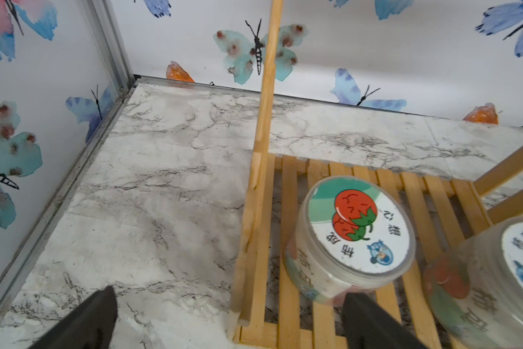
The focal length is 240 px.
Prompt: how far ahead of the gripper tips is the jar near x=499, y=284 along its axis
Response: 5.6 cm.

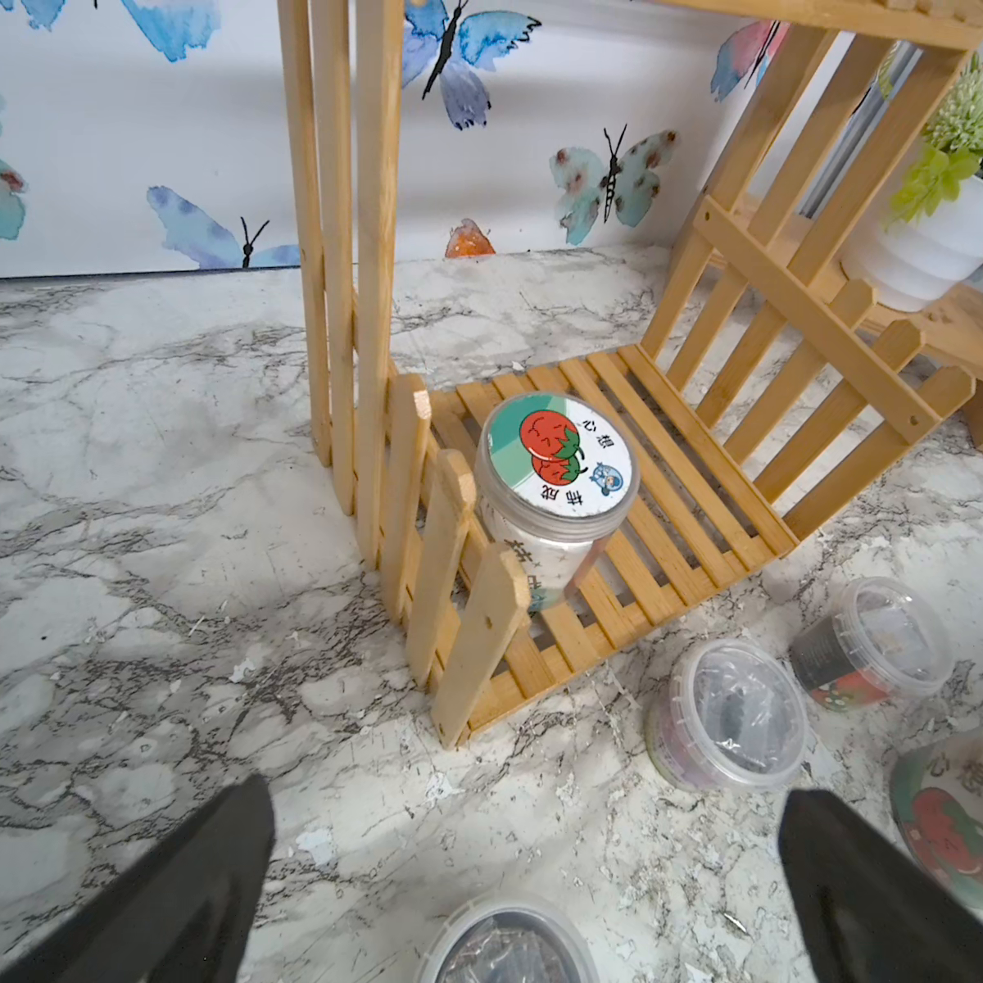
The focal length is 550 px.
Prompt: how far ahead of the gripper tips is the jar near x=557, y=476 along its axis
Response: 17.8 cm.

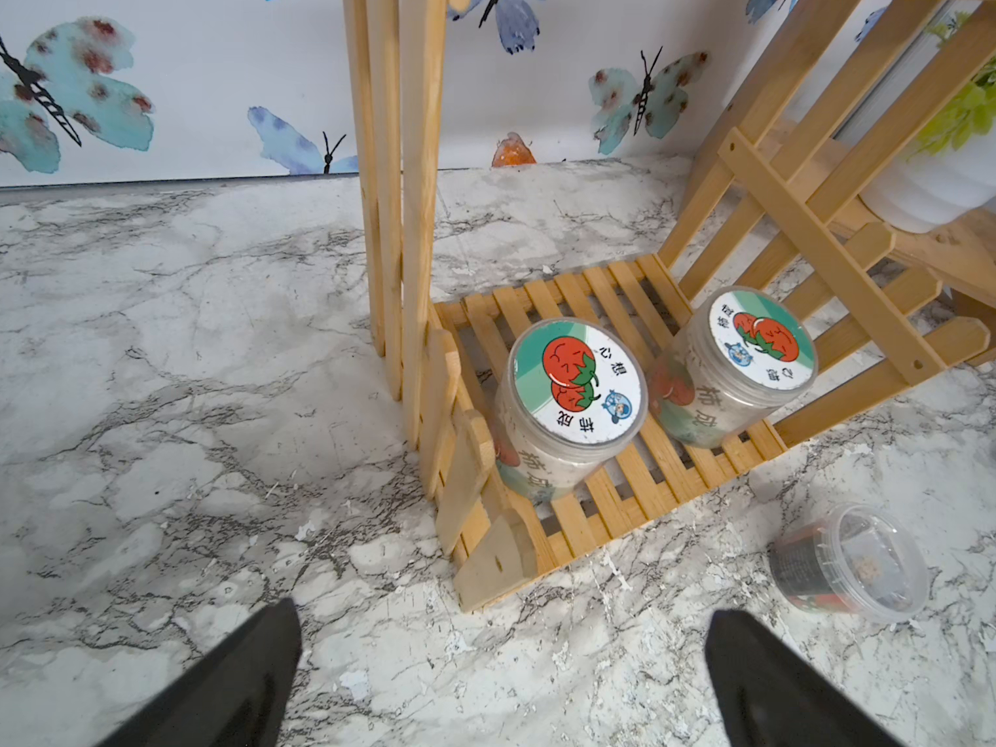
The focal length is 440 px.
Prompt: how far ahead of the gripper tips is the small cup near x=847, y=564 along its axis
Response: 14.1 cm.

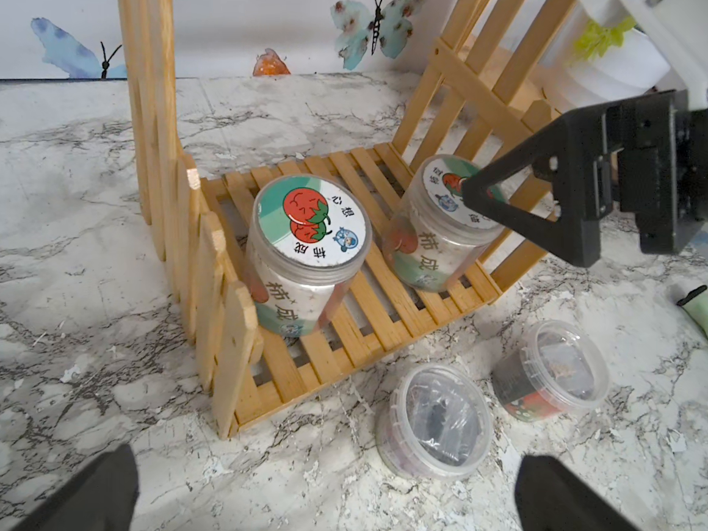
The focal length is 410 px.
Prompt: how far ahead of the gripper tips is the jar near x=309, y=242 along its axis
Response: 17.2 cm.

